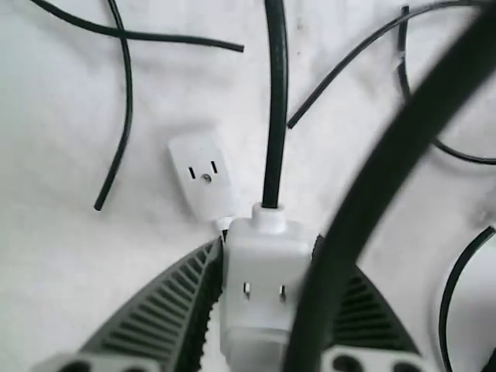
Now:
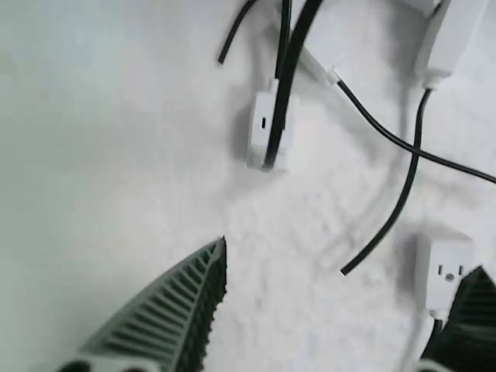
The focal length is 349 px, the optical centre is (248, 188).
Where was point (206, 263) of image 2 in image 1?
on the gripper
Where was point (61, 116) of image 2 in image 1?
out of view
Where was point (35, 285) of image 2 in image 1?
out of view
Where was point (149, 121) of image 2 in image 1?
out of view
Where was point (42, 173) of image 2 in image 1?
out of view
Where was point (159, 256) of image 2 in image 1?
out of view
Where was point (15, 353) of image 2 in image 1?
out of view
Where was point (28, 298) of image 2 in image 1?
out of view
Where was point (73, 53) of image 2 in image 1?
out of view
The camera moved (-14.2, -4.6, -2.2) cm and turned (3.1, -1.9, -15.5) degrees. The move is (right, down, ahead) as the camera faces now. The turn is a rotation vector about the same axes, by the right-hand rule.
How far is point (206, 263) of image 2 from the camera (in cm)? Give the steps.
Same point in image 1: it moves with the camera, so can't triangulate
Depth by eye ~ 11.5 cm
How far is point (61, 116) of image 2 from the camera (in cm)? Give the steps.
Same point in image 1: out of view, so can't triangulate
Depth by eye ~ 25.4 cm
